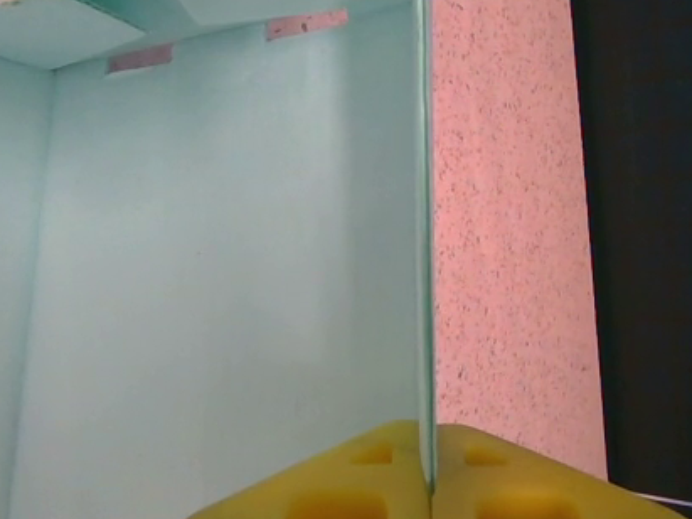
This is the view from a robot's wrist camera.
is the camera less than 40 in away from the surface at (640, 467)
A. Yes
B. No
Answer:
A
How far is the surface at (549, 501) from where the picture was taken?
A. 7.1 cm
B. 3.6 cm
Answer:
A
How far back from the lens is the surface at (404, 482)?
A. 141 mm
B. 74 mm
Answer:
B
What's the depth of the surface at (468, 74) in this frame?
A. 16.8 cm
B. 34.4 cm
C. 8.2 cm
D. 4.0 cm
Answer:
B
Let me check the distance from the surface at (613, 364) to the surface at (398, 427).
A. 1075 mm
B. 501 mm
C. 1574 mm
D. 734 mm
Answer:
B
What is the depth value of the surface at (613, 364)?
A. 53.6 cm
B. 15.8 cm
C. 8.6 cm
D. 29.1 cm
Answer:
A
